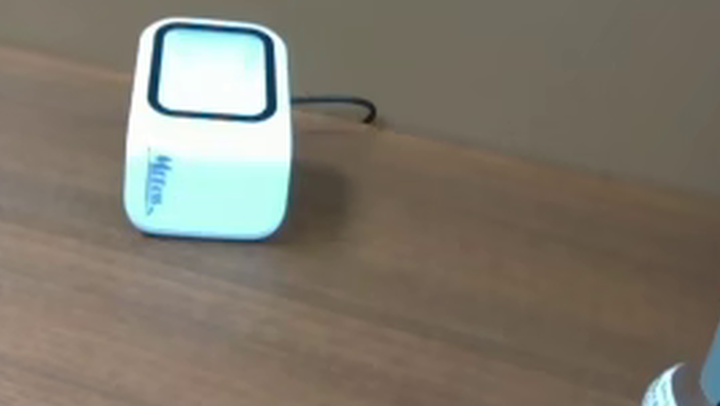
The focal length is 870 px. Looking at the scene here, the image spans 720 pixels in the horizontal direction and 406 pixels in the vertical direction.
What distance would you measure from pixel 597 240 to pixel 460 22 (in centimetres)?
17.2

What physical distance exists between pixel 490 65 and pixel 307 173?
6.03 inches

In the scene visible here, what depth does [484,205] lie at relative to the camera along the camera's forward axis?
562mm

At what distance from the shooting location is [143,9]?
0.644 meters

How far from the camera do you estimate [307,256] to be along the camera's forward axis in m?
0.478

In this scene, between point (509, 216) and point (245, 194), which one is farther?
point (509, 216)

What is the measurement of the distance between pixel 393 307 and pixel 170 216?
0.128 meters

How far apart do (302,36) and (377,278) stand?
0.230 m

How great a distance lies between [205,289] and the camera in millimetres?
439

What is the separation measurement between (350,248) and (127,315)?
13.6 centimetres

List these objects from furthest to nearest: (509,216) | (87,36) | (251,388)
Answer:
(87,36) > (509,216) > (251,388)

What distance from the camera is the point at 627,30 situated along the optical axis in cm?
58.0

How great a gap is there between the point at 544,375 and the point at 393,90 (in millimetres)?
271

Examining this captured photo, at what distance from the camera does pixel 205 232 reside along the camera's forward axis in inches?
18.74

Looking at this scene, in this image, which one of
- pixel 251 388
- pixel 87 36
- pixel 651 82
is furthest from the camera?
pixel 87 36

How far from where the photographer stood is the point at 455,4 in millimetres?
594

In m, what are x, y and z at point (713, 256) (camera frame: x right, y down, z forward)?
(0.210, 0.031, 0.547)

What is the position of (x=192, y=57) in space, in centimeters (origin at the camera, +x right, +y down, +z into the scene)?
(-9.8, -8.4, 49.4)

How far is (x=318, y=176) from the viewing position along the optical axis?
561 millimetres

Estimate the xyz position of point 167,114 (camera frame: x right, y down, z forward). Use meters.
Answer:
(-0.104, -0.048, 0.460)

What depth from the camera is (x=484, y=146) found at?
63.5 cm

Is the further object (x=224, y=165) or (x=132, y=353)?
(x=224, y=165)

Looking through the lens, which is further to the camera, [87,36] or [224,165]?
[87,36]
